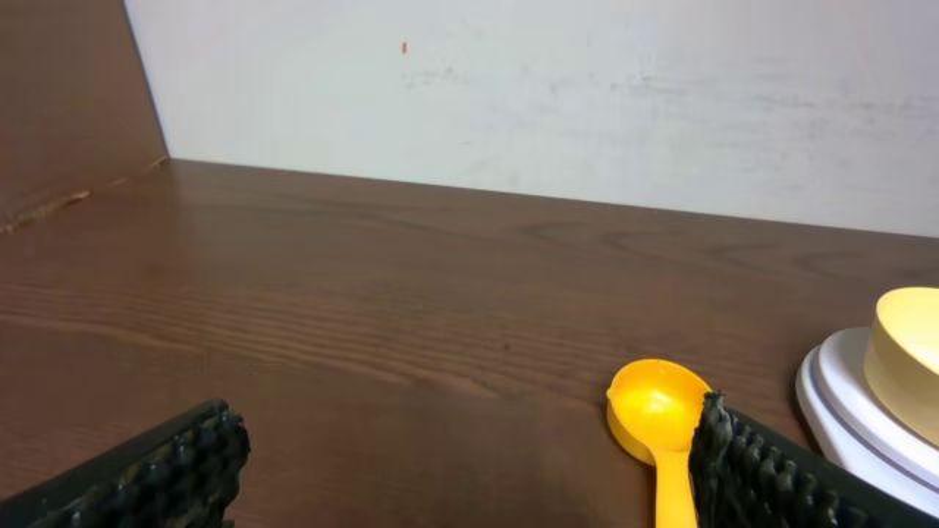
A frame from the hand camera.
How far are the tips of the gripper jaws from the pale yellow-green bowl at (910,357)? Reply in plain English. Distance from the fingertips to the pale yellow-green bowl: 274 millimetres.
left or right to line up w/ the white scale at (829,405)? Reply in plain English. Compared with the jaws, the white scale is off to the right.
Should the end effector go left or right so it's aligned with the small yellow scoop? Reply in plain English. Relative to my fingers, the small yellow scoop is on my right.
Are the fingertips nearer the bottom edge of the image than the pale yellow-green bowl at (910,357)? Yes.
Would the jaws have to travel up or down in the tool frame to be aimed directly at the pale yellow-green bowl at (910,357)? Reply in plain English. In the gripper's frame, the vertical direction toward the pale yellow-green bowl at (910,357) is down.
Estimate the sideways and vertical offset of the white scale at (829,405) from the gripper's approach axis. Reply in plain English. The alignment correction needed for the white scale at (829,405) in gripper coordinates is 219 millimetres to the right and 132 millimetres down.
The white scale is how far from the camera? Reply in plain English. Relative to the camera, the white scale sits at a depth of 289 millimetres.
